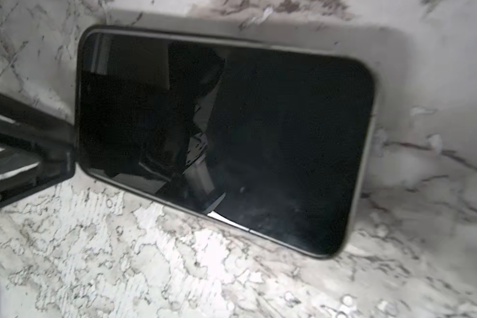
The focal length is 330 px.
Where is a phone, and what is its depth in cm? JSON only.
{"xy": [225, 127], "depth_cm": 13.7}
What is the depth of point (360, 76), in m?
0.109
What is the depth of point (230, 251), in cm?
15.8
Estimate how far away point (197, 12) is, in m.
0.153
